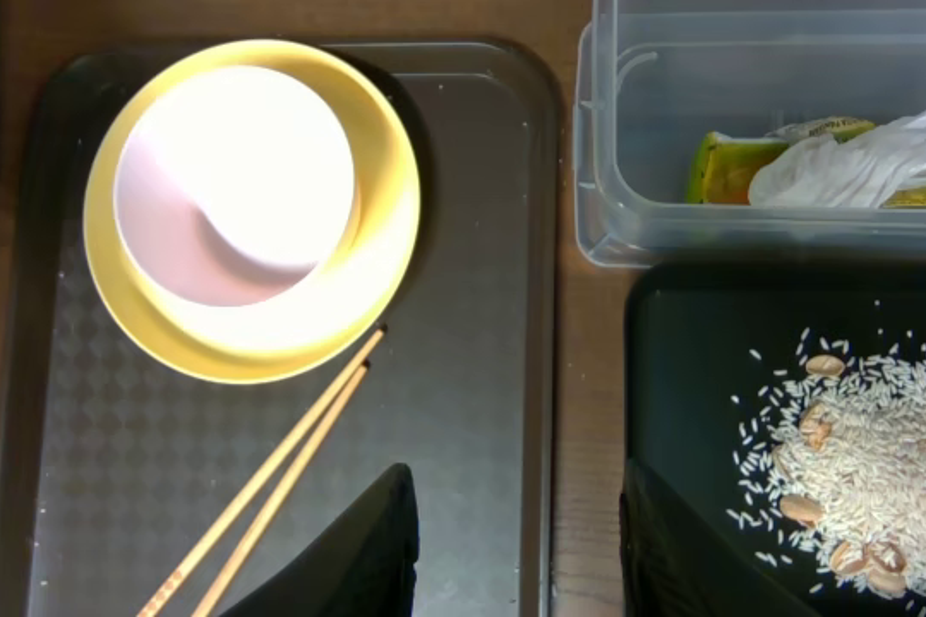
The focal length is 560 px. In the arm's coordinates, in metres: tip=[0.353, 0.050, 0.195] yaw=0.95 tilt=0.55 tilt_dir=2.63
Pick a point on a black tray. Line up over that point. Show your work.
Black tray: pixel (138, 443)
Spot straight below the gripper: (534, 418)
Gap right in the image ≈ -0.222 m
Gap up in the image ≈ -0.018 m
Image right, in the arm's axes = (cos(yaw), sin(yaw)) = (cos(0.95), sin(0.95)) = (0.582, 0.813)
Image up, in the arm's axes = (-sin(yaw), cos(yaw)) = (-0.813, 0.582)
Move = gap right · image right + gap up · image up = -0.222 · (0.582, 0.813) + (-0.018) · (-0.813, 0.582) = (-0.115, -0.191) m
Target = tip + move = (0.353, 0.050) + (-0.115, -0.191) = (0.238, -0.141) m
Length of the move = √((-0.115)² + (-0.191)²) = 0.223 m
Lined up already (within 0.02 m)? 0.223 ≥ 0.02, so no
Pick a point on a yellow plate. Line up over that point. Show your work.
Yellow plate: pixel (359, 290)
Spot straight below the gripper: (534, 418)
Gap right in the image ≈ -0.094 m
Gap up in the image ≈ 0.067 m
Image right, in the arm's axes = (cos(yaw), sin(yaw)) = (cos(0.95), sin(0.95)) = (0.582, 0.813)
Image up, in the arm's axes = (-sin(yaw), cos(yaw)) = (-0.813, 0.582)
Move = gap right · image right + gap up · image up = -0.094 · (0.582, 0.813) + 0.067 · (-0.813, 0.582) = (-0.109, -0.037) m
Target = tip + move = (0.353, 0.050) + (-0.109, -0.037) = (0.244, 0.013) m
Length of the move = √((-0.109)² + (-0.037)²) = 0.115 m
Lined up already (within 0.02 m)? 0.115 ≥ 0.02, so no
